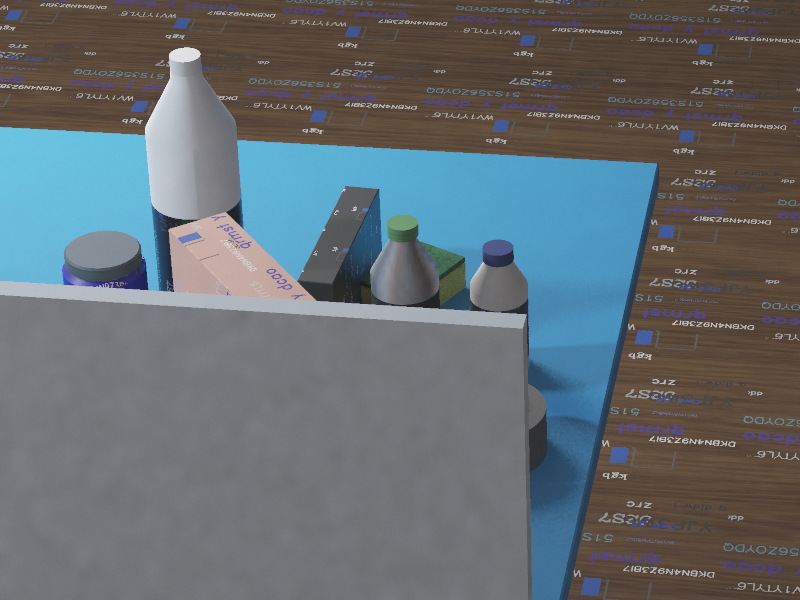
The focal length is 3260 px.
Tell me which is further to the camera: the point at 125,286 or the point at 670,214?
the point at 670,214

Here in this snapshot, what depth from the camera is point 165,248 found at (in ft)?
10.43

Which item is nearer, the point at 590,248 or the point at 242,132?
the point at 590,248

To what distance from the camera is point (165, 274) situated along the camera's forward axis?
319.8cm

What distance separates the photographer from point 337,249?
322.0 centimetres

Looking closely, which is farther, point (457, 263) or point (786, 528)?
point (786, 528)

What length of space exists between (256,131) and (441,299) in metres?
1.75

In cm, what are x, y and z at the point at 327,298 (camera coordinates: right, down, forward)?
(-7.1, -0.1, 317.5)

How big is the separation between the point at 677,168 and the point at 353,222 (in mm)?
1657

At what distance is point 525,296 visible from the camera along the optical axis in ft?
10.29

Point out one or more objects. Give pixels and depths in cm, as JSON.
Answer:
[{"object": "box", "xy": [345, 248], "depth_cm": 322.1}]

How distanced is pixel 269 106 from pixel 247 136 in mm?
99

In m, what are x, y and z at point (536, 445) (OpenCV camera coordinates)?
(0.127, 0.135, 3.029)

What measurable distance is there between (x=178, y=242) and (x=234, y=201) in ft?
1.02

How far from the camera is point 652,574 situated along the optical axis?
400.3 centimetres

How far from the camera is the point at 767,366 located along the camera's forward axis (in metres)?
4.39

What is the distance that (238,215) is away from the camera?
125.10 inches

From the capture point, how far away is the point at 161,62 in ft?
17.06
